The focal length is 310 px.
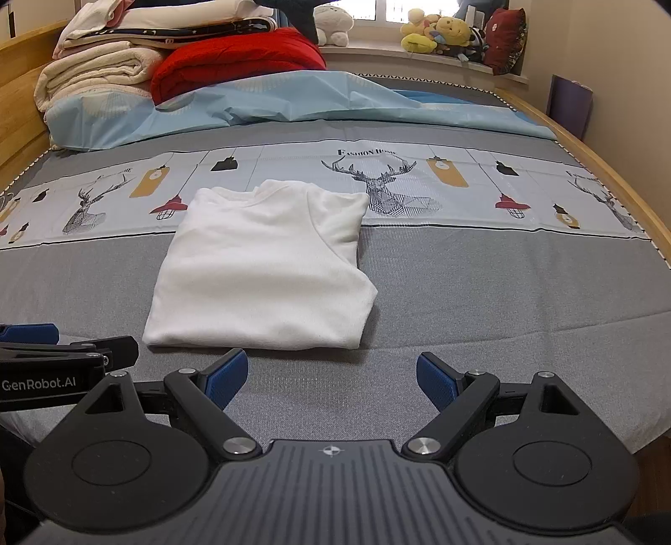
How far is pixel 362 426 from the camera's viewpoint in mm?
251

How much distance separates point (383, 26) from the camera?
1.52 metres

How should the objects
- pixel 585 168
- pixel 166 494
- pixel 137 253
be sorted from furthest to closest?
pixel 585 168 → pixel 137 253 → pixel 166 494

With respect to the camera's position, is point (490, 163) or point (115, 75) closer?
point (490, 163)

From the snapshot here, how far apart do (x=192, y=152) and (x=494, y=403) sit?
775 mm

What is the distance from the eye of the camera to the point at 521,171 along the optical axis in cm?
60.8

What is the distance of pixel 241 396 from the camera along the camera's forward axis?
0.27 metres

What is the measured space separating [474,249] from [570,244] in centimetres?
21.2

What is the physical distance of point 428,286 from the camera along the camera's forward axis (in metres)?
0.36

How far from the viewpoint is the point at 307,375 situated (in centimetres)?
28.6

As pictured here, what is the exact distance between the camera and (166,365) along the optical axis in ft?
0.94

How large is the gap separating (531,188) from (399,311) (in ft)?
1.55

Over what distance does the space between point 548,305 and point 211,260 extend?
1.375 feet

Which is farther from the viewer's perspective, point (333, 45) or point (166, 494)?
point (333, 45)

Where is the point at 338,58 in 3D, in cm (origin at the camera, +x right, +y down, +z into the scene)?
(2.3, -98.1, 112.5)

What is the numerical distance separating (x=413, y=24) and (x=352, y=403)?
5.452 feet

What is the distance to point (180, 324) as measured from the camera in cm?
29.6

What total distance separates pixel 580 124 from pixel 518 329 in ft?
4.28

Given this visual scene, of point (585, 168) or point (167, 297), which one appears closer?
point (167, 297)

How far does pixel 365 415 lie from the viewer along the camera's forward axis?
0.847 feet

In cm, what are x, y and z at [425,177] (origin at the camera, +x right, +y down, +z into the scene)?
(17.5, -19.8, 55.4)

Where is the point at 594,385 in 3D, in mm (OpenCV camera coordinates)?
(305, 120, 257)

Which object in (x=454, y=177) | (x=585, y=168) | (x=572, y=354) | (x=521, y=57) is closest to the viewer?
(x=572, y=354)
